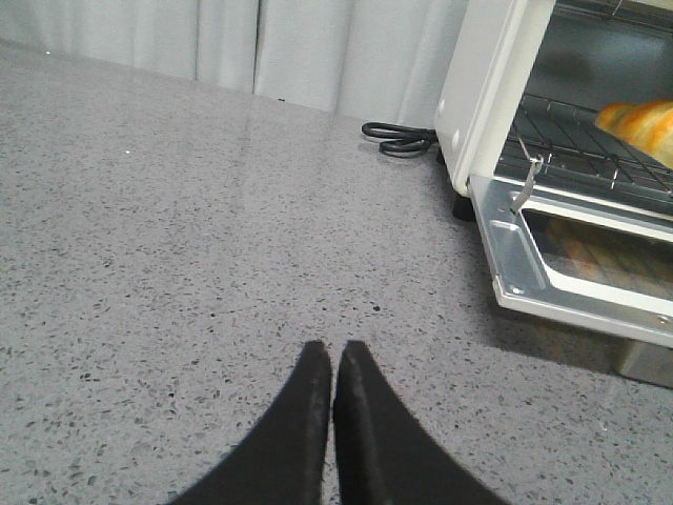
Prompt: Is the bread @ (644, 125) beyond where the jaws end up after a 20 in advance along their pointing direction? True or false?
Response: false

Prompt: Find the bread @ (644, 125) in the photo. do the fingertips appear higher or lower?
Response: lower

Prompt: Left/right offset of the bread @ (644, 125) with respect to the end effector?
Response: 229 mm right

